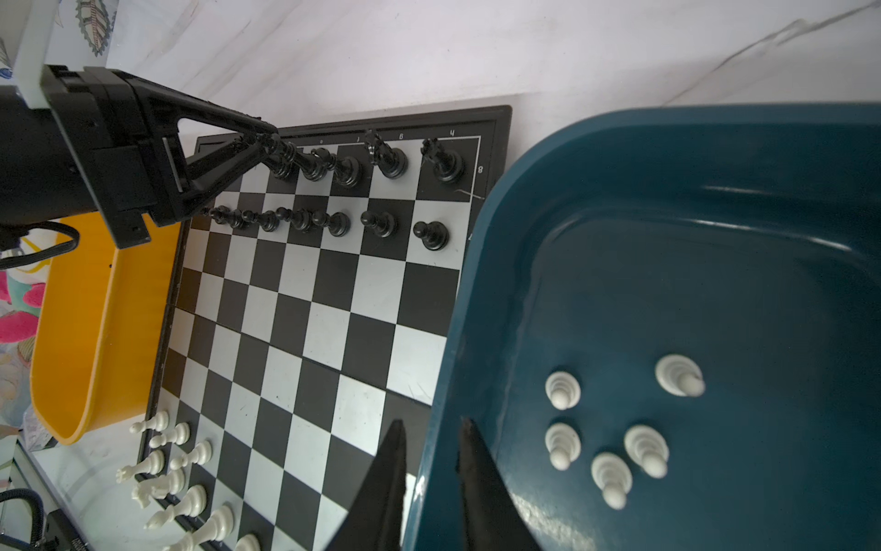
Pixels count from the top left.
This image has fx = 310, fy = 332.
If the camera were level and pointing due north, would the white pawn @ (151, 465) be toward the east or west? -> west
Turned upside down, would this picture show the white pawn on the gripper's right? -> yes
